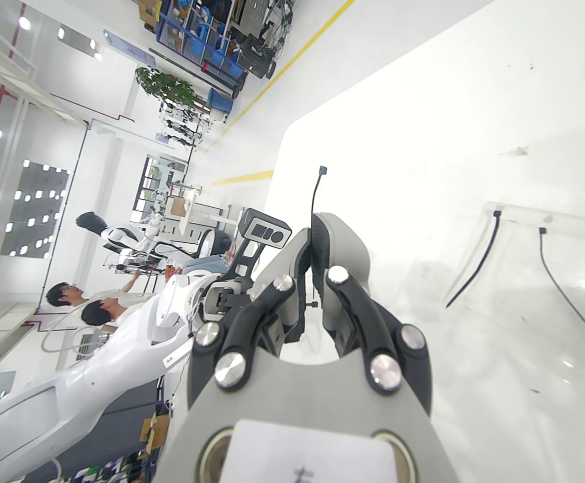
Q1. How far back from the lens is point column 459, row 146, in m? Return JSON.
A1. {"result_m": 0.219}

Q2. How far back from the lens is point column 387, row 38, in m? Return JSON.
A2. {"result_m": 1.346}

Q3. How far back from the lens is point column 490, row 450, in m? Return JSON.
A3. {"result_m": 0.149}

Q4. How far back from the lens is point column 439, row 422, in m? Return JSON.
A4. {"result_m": 0.177}

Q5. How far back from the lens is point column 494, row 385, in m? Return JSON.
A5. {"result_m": 0.157}

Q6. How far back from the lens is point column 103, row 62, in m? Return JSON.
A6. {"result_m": 4.604}

